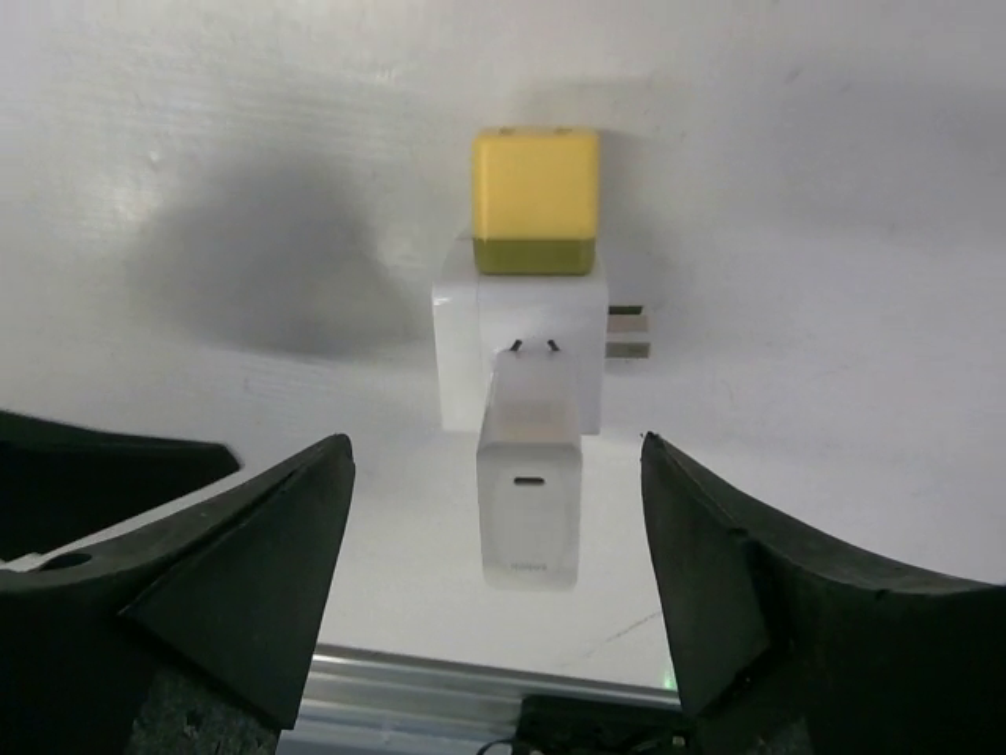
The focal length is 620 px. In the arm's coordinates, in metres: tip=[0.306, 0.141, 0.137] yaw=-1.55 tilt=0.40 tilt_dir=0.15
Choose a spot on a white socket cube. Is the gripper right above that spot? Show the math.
White socket cube: pixel (521, 354)
Where the gripper would land: (513, 338)
Gap right in the image ≈ 0.002 m
Gap up in the image ≈ -0.005 m
Image right, in the arm's axes = (cos(yaw), sin(yaw)) = (cos(-1.55), sin(-1.55)) = (0.021, -1.000)
Image up, in the arm's axes = (-sin(yaw), cos(yaw)) = (1.000, 0.021)
Move = gap right × image right + gap up × image up = 0.002 × (0.021, -1.000) + (-0.005) × (1.000, 0.021) = (-0.005, -0.002) m
Target = tip + move = (0.306, 0.141) + (-0.005, -0.002) = (0.301, 0.139) m
Distance to move = √((-0.005)² + (-0.002)²) = 0.005 m
Lined up (within 0.02 m)? 0.005 < 0.02, so yes
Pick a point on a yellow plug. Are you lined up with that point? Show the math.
Yellow plug: pixel (536, 205)
Where the gripper would land: (513, 338)
Gap right in the image ≈ 0.007 m
Gap up in the image ≈ 0.043 m
Image right, in the arm's axes = (cos(yaw), sin(yaw)) = (cos(-1.55), sin(-1.55)) = (0.021, -1.000)
Image up, in the arm's axes = (-sin(yaw), cos(yaw)) = (1.000, 0.021)
Move = gap right × image right + gap up × image up = 0.007 × (0.021, -1.000) + 0.043 × (1.000, 0.021) = (0.043, -0.006) m
Target = tip + move = (0.306, 0.141) + (0.043, -0.006) = (0.349, 0.135) m
Distance to move = √(0.043² + (-0.006)²) = 0.043 m
Lined up (within 0.02 m)? 0.043 ≥ 0.02, so no
